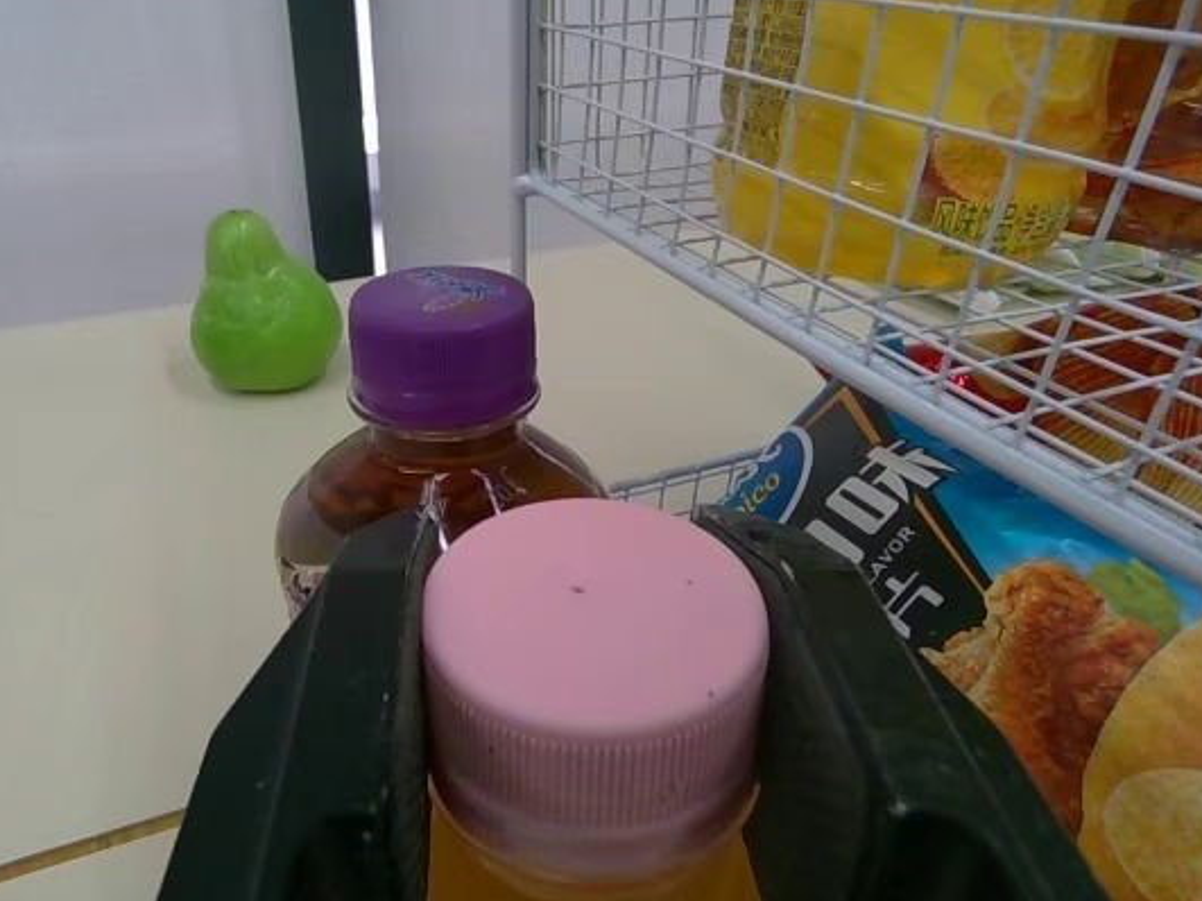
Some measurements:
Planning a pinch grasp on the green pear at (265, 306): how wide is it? 2.6 in.
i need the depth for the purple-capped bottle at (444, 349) 5.1 in.
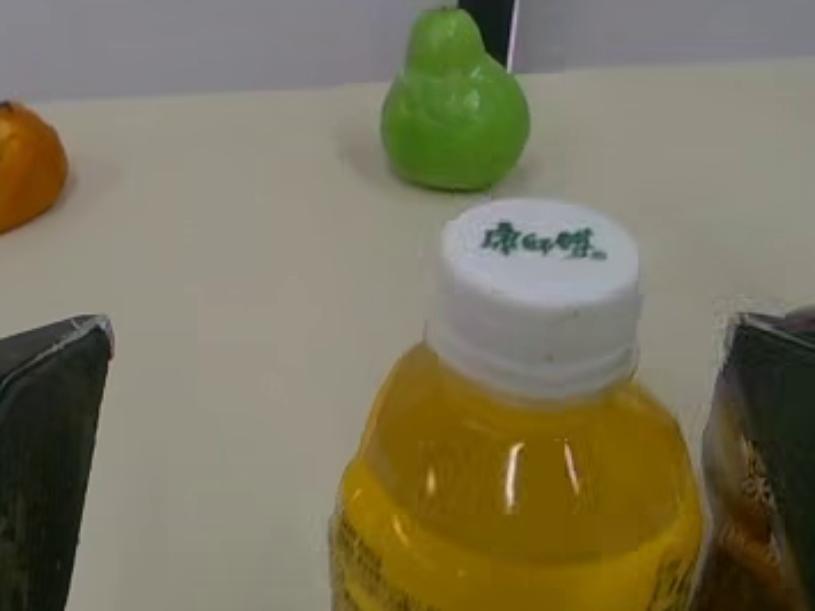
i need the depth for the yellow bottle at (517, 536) 4.8 in.
